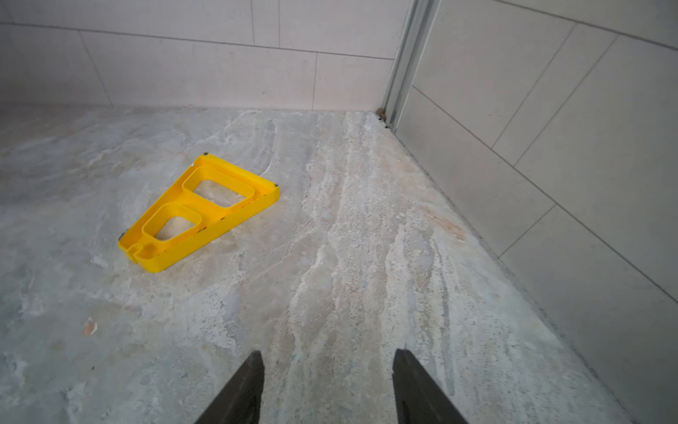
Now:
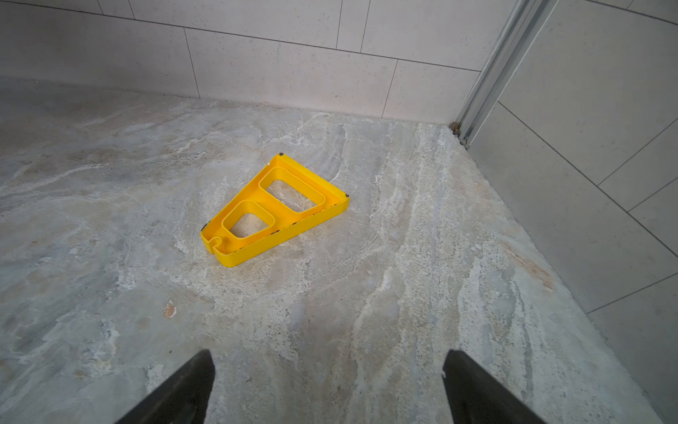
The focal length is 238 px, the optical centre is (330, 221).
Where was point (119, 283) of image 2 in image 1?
[23, 311]
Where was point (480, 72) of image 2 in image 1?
[393, 60]
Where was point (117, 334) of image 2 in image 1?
[24, 364]
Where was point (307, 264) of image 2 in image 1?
[241, 256]
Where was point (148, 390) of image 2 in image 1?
[69, 412]
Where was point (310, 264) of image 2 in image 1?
[244, 255]
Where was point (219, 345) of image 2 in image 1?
[149, 349]
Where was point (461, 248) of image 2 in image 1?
[388, 218]
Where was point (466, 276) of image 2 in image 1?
[392, 241]
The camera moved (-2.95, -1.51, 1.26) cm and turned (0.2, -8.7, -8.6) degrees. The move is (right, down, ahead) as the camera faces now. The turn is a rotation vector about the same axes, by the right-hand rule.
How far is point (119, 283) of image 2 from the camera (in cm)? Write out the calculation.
In image 1: (23, 311)
Lens distortion: small
Without the rotation = (23, 311) rotated by (-0.2, 8.7, 8.6) degrees = (96, 261)
Disparity in x = 96 - 119 = -23 px
Pixels from centre = 96 - 330 = -234 px
Depth = (focal length × move right - pixels from centre × move ahead) / disparity = (238 × (-2.95) - (-234) × 1.26) / (-23) = (-702.1 - (-294.84)) / (-23) = -407.26 / (-23) = 17.7 cm
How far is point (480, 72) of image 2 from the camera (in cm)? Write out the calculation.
In image 1: (393, 60)
Lens distortion: small, but non-square pixels can throw off triangulation
Depth by eye ≈ 39.6 cm
